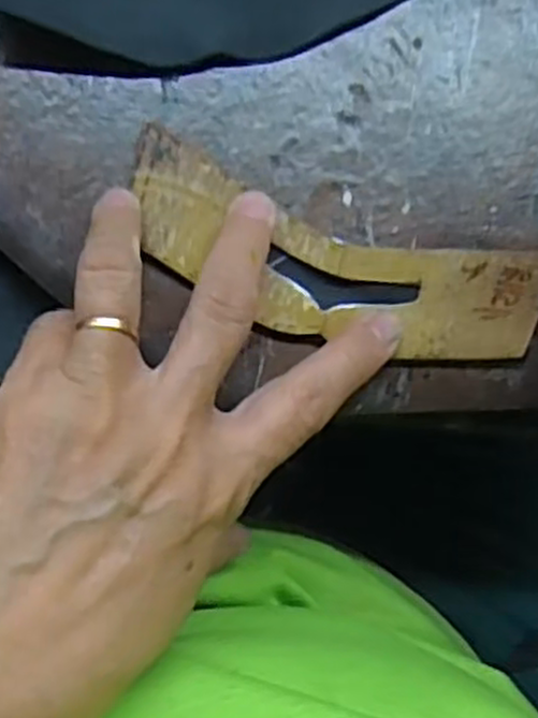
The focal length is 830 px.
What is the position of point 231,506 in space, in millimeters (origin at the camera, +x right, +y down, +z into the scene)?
(-10, 41, 224)

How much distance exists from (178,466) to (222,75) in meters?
0.132

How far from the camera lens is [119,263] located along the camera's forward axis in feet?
0.710

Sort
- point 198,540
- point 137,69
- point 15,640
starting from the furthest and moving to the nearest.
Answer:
point 137,69
point 198,540
point 15,640

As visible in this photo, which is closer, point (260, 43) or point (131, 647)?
point (131, 647)

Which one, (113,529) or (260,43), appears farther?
(260,43)

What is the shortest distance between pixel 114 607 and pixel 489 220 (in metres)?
0.177

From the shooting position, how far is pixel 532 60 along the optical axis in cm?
29.4

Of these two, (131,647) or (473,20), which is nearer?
(131,647)

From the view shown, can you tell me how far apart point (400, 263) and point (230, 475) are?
9.7 cm

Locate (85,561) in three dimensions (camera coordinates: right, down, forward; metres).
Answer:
(-0.045, 0.050, 0.198)

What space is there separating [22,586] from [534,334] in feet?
0.608

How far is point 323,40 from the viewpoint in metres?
0.281

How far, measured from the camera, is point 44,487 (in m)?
0.199

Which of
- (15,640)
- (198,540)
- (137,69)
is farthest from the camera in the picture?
(137,69)

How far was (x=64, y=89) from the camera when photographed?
0.867 feet

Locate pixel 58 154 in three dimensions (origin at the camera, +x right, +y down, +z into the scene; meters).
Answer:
(-0.065, -0.063, 0.262)

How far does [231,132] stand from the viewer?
27.4 centimetres

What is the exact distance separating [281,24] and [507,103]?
0.079m

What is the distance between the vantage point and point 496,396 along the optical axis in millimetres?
283

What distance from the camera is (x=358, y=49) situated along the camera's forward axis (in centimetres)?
28.2

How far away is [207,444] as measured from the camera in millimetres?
225

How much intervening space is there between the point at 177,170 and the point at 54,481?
113 millimetres
